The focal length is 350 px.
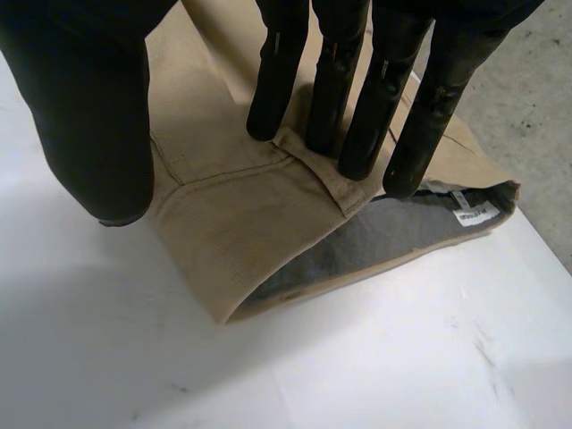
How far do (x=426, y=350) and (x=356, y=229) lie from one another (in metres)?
0.07

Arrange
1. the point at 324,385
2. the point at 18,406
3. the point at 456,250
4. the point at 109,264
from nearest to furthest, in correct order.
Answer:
the point at 18,406 → the point at 109,264 → the point at 324,385 → the point at 456,250

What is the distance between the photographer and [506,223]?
42.7 cm

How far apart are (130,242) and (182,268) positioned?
0.066 feet

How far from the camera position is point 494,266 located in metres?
0.31

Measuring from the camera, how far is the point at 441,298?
0.23 m

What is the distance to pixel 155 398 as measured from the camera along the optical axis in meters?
0.10

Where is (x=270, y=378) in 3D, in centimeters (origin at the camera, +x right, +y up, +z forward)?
(-0.4, -5.9, 12.4)

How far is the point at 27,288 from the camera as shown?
0.10 m

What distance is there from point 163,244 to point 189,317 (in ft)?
0.09

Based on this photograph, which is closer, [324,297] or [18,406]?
[18,406]

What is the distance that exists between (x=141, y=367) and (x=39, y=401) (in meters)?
0.03

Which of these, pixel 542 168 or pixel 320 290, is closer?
pixel 320 290

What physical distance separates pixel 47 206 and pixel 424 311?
0.19 m

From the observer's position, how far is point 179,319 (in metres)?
0.12

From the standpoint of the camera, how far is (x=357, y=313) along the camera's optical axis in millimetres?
170

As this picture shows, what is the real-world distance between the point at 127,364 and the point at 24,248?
44mm

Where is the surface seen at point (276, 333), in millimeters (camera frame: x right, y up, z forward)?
(-2, -47, 136)

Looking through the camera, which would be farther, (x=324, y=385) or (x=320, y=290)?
(x=320, y=290)

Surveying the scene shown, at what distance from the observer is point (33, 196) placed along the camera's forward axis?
110 millimetres

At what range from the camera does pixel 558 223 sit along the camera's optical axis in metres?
0.50

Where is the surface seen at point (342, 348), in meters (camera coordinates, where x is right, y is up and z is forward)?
(0.026, -0.059, 0.152)

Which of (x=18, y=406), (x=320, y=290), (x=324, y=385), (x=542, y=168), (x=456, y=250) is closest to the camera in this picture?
(x=18, y=406)
